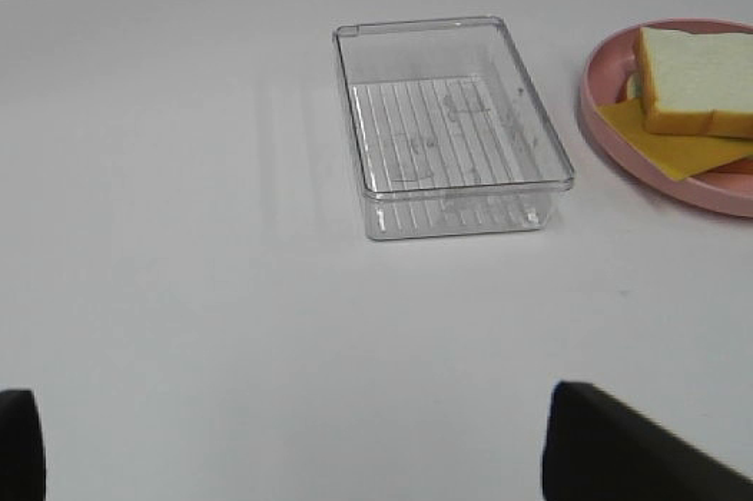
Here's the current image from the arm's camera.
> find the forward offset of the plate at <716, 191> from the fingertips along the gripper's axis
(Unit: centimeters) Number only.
34.1
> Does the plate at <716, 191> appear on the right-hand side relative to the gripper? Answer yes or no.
Yes
